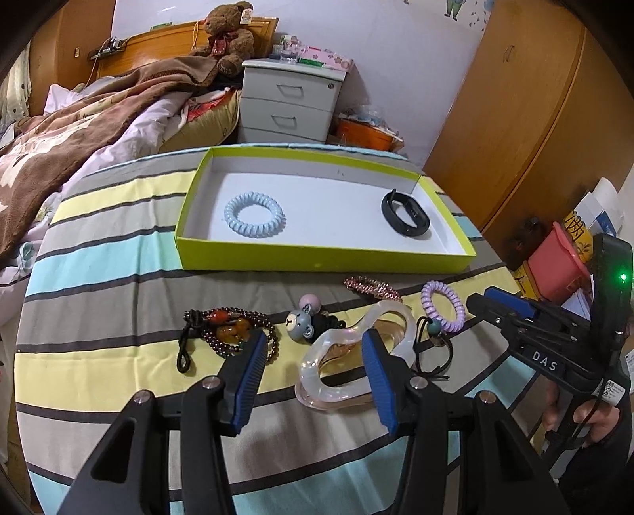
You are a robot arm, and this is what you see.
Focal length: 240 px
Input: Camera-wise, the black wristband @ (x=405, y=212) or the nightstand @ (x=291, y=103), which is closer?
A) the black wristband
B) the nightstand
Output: A
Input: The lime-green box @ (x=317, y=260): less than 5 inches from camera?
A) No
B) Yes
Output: A
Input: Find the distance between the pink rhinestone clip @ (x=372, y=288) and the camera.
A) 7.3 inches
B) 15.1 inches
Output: A
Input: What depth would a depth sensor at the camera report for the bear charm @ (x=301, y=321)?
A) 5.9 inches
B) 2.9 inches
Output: A
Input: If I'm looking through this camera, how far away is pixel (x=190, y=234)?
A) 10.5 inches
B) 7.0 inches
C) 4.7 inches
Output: B
